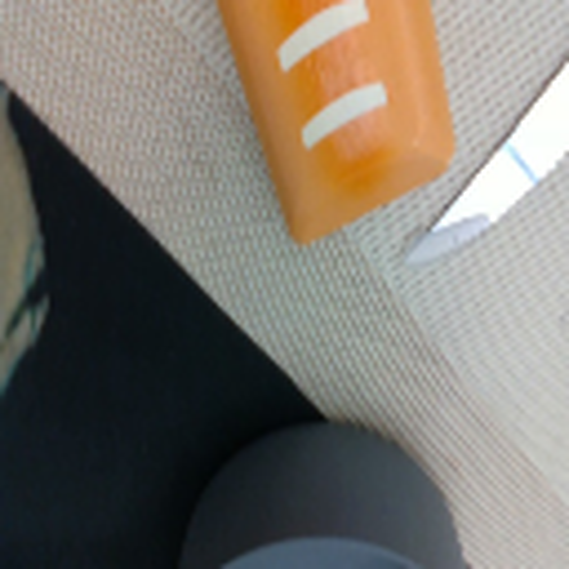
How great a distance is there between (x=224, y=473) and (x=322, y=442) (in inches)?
1.35

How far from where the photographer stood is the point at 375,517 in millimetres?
158

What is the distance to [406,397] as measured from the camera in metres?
0.18

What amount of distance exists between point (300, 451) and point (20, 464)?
9.5 centimetres

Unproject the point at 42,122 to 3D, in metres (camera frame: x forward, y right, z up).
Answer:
(0.151, -0.067, 0.035)

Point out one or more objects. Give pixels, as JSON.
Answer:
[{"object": "loaf", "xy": [335, 100]}]

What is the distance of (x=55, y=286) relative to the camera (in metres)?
0.17

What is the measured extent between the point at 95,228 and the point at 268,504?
0.08 meters

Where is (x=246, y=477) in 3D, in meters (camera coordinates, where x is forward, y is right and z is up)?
(0.173, -0.012, -0.045)

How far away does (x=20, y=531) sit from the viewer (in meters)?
0.19

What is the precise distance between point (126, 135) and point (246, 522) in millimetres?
90

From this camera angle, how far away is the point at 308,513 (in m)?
0.16

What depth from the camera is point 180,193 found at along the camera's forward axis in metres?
0.16

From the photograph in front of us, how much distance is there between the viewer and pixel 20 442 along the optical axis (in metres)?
0.18

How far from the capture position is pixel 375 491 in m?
0.16
